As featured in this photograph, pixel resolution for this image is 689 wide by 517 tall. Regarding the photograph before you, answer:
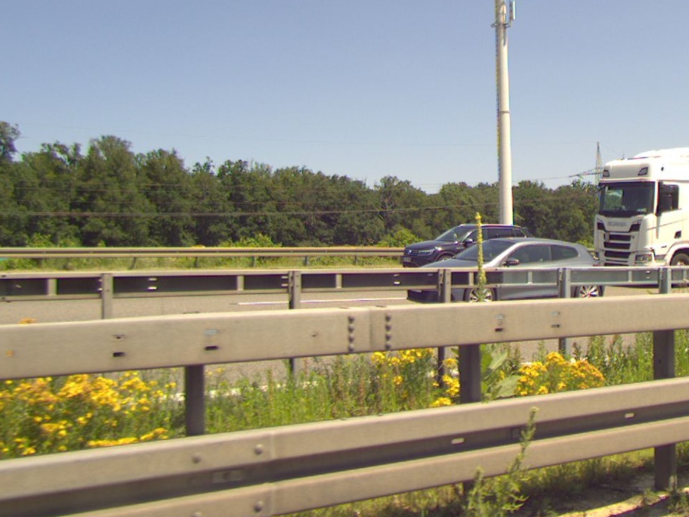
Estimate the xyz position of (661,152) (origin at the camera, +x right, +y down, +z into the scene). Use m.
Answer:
(9.99, -3.21, 22.27)

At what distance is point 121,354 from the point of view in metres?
2.85

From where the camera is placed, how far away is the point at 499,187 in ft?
250

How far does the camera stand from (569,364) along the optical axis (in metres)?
5.76

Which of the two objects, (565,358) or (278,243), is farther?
(278,243)

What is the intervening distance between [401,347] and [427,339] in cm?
13

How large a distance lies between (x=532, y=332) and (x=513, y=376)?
1.50 metres

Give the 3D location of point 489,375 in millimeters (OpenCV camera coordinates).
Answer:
(1184, 913, 5980)

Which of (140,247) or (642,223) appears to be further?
(140,247)

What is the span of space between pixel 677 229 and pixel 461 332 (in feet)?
63.4

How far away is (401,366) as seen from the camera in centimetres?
573

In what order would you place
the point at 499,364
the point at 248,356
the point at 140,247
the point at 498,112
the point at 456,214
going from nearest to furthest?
the point at 248,356 → the point at 456,214 → the point at 499,364 → the point at 140,247 → the point at 498,112

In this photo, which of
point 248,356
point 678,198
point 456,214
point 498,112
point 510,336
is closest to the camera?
point 248,356

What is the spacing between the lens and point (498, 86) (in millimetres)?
75969

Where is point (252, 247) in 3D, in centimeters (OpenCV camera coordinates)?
(-319, -39, 2744)

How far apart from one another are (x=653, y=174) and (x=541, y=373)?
57.6ft

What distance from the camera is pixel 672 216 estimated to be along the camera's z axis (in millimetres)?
20494

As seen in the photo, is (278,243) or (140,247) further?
(278,243)

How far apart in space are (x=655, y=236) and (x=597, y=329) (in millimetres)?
19108

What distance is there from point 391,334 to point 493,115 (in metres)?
76.4

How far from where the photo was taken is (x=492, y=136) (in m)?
77.1

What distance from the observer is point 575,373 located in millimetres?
5753

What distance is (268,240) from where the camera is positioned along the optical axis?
90.5ft
